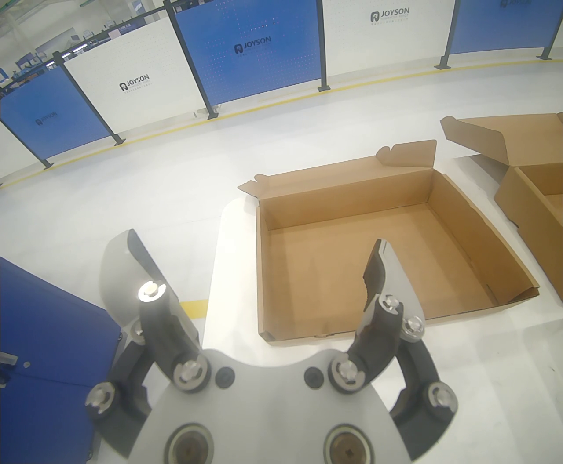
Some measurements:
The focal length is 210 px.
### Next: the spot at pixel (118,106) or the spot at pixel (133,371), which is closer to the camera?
the spot at pixel (133,371)

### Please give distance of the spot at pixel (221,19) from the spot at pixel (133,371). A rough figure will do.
Somewhere around 3.0 m.

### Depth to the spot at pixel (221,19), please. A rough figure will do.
Close to 2.0 m.

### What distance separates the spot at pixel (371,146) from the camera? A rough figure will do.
I'd say 1.7 m.

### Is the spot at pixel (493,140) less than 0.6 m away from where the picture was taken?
yes

